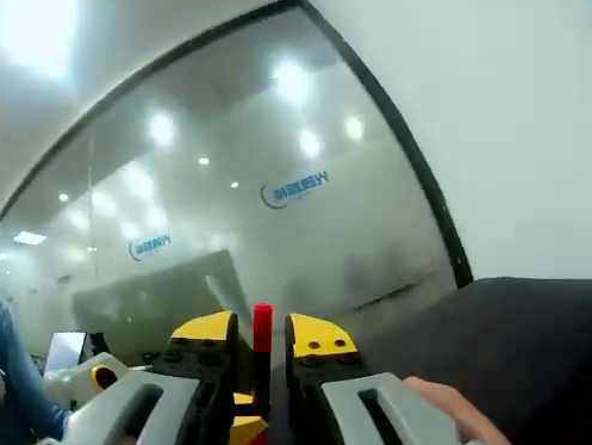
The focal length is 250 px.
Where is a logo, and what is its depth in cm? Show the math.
Location: (276, 196)
Opposite edges: (262, 199), (323, 184)
Size in the image = sqrt((323 - 262)**2 + (199 - 184)**2) = 63 px
Actual size ~ 22.3 cm
Distance from the camera = focal length * actual size / size in the image = 250 * 22.3 / 63 = 88.5 cm
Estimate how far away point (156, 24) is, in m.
1.070
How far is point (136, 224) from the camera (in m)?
1.034
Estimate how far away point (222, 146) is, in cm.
100.5
